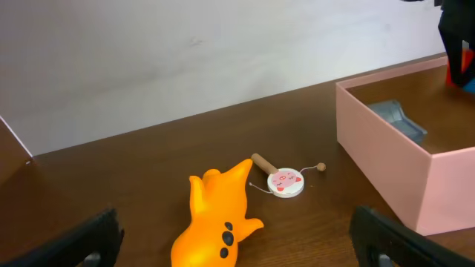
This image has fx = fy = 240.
How do I reposition the tool tip sideways and up or down so it's aimed at the orange animal (centimeters)? Reply in plain English.
=> In the wrist camera view, aligning the jaws with the orange animal takes a move of 2.9 centimeters to the left and 10.9 centimeters down.
The orange animal — how far ahead of the fingertips along the approach axis (centimeters)? Reply in plain English.
=> Counting only the direction the gripper points, the orange animal is ahead of the jaw tips by 7.6 centimeters.
